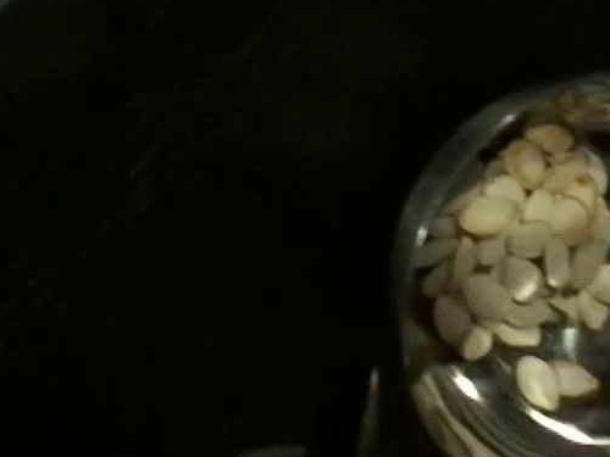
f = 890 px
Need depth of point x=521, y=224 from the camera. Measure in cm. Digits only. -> 26.1
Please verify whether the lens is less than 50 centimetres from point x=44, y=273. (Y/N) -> Y
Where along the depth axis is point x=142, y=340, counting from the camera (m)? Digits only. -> 0.266
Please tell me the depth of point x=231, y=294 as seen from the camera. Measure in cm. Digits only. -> 26.8
